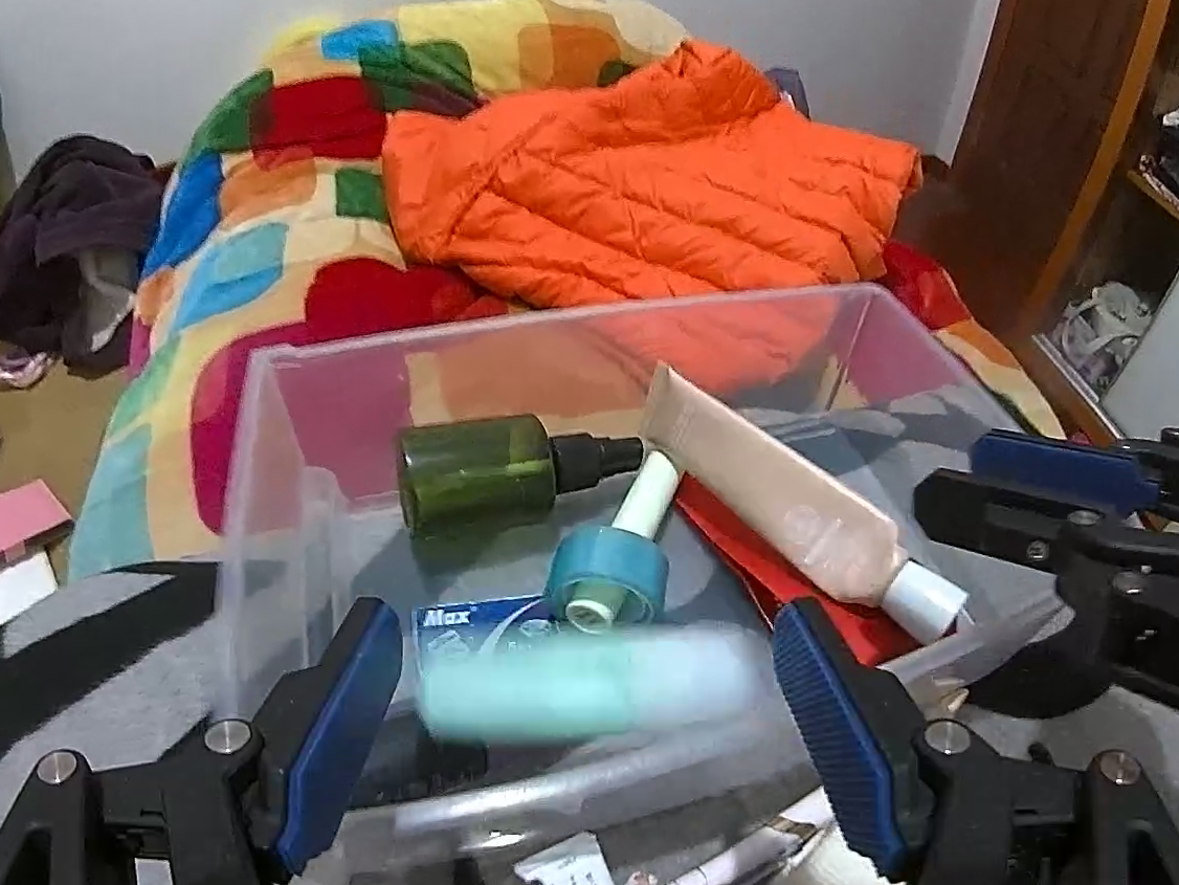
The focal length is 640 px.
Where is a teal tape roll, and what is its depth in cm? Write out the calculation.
Position in the image: (609, 576)
Edges: (549, 569), (663, 592)
Size in the image = sqrt((663 - 549)^2 + (592 - 569)^2) = 116 px
True size ≈ 3.6 cm
Depth = focal length * true size / size in the image = 640 * 3.6 / 116 = 19.9 cm
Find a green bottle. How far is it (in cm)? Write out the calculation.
Position in the image: (482, 471)
Edges: (398, 485), (642, 455)
Size in the image = sqrt((642 - 398)^2 + (485 - 455)^2) = 246 px
True size ≈ 9.2 cm
Depth = focal length * true size / size in the image = 640 * 9.2 / 246 = 23.9 cm
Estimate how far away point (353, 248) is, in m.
0.525
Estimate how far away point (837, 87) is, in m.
1.756
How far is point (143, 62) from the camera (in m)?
1.063
